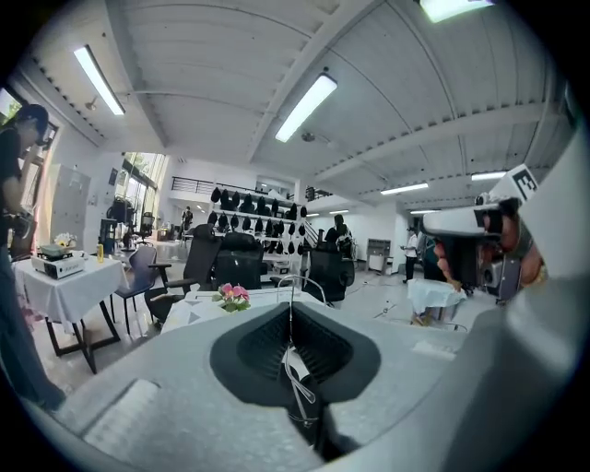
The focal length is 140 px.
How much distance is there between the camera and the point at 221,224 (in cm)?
227.9

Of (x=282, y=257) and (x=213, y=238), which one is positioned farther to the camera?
(x=282, y=257)

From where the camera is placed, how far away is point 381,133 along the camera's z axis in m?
1.78

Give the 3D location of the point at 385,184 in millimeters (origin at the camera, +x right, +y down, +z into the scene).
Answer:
(2840, -1487, 3644)

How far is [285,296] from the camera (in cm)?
70.3

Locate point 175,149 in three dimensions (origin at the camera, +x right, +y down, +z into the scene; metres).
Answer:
(-2.537, -1.830, 2.226)

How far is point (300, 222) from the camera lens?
10.153ft

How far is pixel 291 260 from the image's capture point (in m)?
3.12

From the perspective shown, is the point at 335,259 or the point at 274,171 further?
the point at 274,171

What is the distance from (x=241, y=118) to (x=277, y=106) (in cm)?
78.7

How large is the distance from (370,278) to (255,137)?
4.76 m

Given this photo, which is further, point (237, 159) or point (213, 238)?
point (237, 159)

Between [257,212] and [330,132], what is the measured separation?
2.01 meters

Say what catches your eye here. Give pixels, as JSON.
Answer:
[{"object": "thin-wire glasses", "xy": [298, 385]}]

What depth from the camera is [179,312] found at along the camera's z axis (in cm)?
40.3

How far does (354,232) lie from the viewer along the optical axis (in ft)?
17.71

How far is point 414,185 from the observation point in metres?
2.53

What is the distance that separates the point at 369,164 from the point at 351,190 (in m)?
1.76
